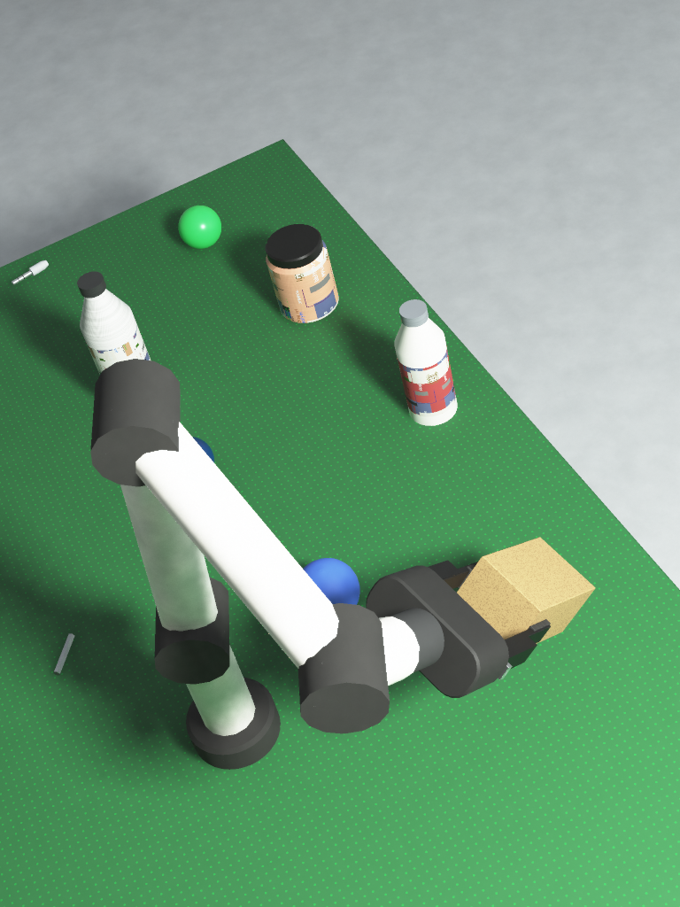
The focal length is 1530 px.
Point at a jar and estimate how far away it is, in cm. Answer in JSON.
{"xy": [301, 274], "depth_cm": 182.6}
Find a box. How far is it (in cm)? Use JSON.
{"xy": [525, 589], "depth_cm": 134.5}
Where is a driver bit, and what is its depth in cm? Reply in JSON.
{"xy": [64, 654], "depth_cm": 160.5}
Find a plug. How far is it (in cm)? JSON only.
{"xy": [32, 271], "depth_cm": 204.8}
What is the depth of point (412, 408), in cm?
173.0
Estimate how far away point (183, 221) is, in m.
1.994
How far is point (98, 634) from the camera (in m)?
1.622
